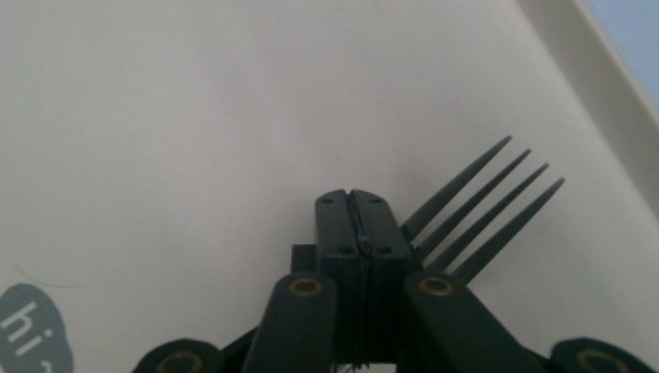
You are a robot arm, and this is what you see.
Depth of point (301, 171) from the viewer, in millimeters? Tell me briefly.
Point (301, 171) lies at roughly 118 millimeters from the camera.
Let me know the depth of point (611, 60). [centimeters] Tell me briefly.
The z-distance from the camera to point (611, 60) is 11.9 centimeters.
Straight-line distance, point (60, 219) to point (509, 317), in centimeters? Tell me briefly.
The vector from point (60, 219) to point (509, 317) has a length of 13.2 centimeters.
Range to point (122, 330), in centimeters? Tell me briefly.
The estimated depth of point (122, 330) from the camera is 10.5 centimeters.
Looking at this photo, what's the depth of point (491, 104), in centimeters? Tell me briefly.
Relative to the camera, point (491, 104) sits at a depth of 12.7 centimeters.
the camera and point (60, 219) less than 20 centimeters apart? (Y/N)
Y
